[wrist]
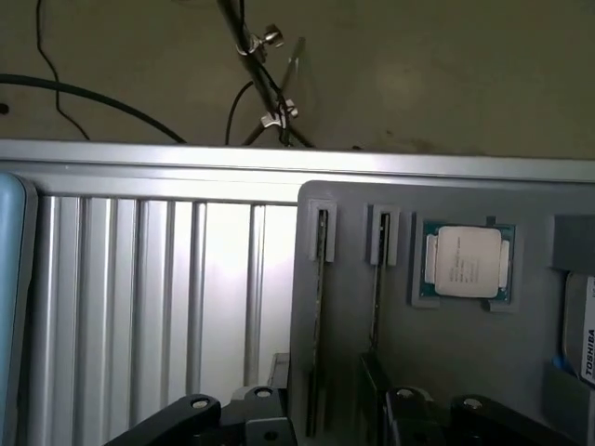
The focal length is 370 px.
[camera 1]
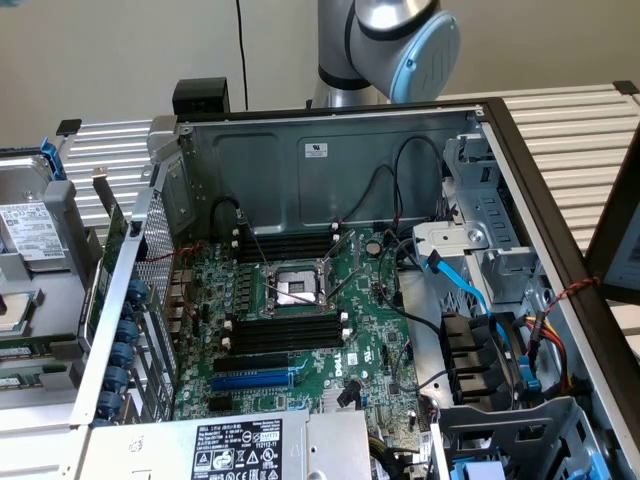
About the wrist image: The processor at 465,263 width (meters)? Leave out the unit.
0.05

